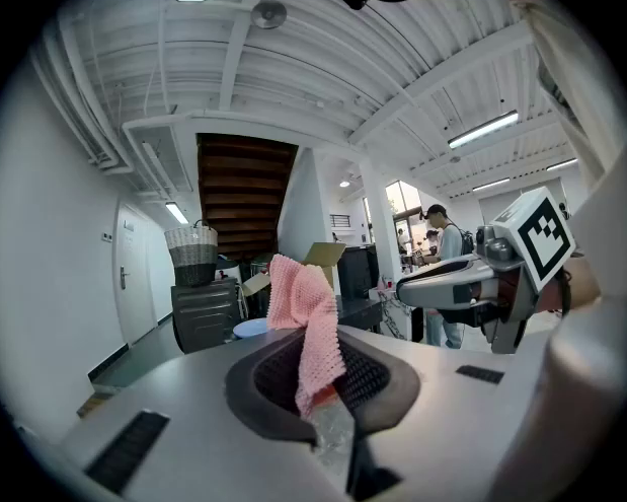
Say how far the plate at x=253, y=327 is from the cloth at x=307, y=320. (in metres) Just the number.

0.9

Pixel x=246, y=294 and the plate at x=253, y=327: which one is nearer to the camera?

plate at x=253, y=327

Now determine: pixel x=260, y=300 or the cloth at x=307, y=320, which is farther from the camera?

pixel x=260, y=300

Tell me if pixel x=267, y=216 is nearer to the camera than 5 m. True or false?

True

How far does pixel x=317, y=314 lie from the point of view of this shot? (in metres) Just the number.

0.1

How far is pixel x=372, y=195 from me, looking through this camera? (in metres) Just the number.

2.1

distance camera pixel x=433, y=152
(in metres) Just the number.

2.2

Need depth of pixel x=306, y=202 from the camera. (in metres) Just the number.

2.0

